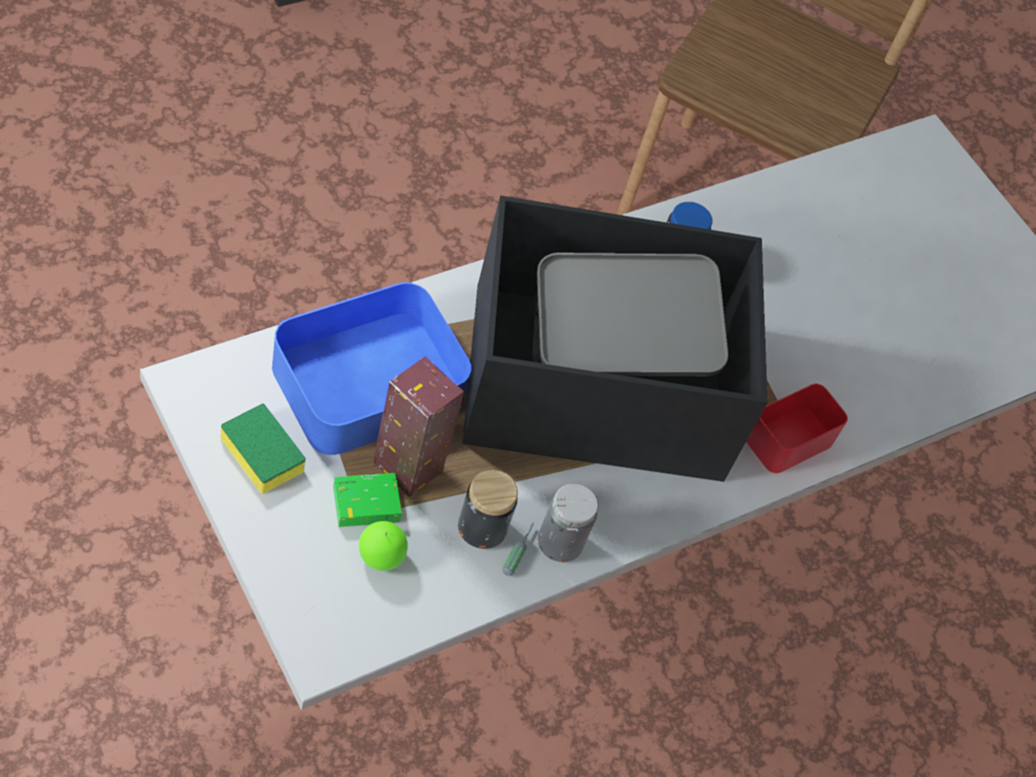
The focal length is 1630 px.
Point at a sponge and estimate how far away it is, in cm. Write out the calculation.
Location: (262, 448)
Opposite edges: (238, 415), (287, 480)
Apparent span = sqrt((287 - 238)^2 + (480 - 415)^2) = 81 px
Physical span: about 12.0 cm
Depth = focal length * physical span / apparent span = 1630 * 12.0 / 81 = 241.5 cm
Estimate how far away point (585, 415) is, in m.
2.335
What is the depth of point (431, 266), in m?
3.666
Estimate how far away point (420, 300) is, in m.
2.484
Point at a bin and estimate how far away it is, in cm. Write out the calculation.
Location: (359, 361)
Opposite edges: (287, 399), (450, 328)
Apparent span = sqrt((450 - 287)^2 + (399 - 328)^2) = 178 px
Physical span: about 26.8 cm
Depth = focal length * physical span / apparent span = 1630 * 26.8 / 178 = 245.4 cm
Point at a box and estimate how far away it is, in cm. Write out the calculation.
Location: (417, 425)
Opposite edges: (383, 417), (451, 435)
Apparent span = sqrt((451 - 383)^2 + (435 - 417)^2) = 70 px
Physical span: about 9.9 cm
Depth = focal length * physical span / apparent span = 1630 * 9.9 / 70 = 230.5 cm
